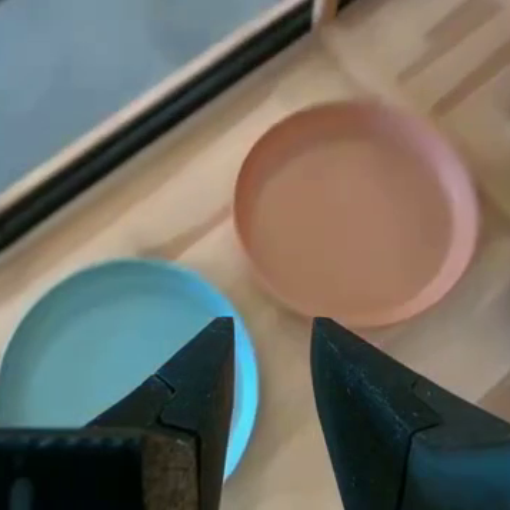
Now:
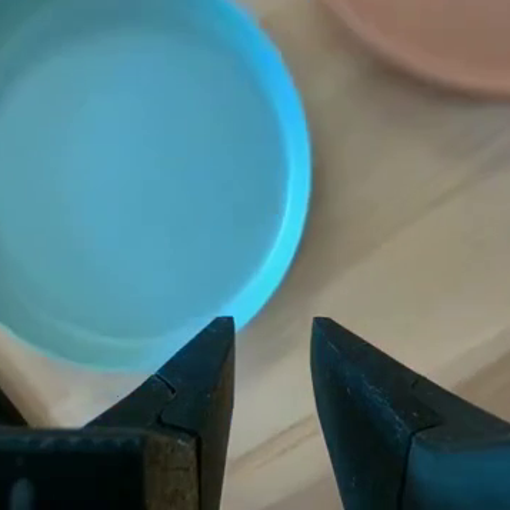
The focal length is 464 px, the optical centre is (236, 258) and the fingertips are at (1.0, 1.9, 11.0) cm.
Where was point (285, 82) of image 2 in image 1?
[238, 324]
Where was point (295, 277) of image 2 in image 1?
[250, 457]
